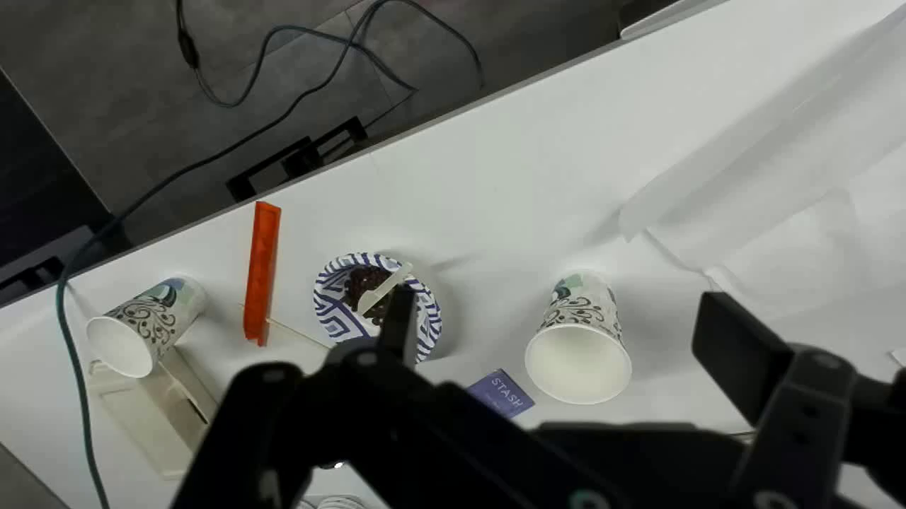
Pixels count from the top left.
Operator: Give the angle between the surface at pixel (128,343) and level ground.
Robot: Roughly 3°.
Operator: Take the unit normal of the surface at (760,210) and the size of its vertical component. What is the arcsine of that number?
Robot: Roughly 86°.
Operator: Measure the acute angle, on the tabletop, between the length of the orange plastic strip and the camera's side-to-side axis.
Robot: Roughly 74°.
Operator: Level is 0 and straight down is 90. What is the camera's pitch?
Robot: Roughly 57°.
